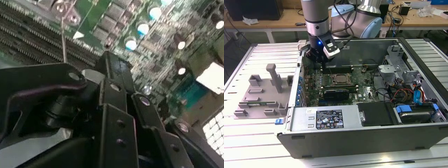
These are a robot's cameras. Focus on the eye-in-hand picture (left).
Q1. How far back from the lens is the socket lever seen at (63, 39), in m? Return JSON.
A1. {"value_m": 0.207}

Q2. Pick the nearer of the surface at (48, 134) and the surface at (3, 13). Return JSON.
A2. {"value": "surface at (48, 134)"}

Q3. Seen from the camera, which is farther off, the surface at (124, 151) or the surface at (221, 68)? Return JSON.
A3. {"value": "surface at (221, 68)"}

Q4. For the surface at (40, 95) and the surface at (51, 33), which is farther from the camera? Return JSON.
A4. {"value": "surface at (51, 33)"}

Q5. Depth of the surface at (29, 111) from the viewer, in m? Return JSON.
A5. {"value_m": 0.098}

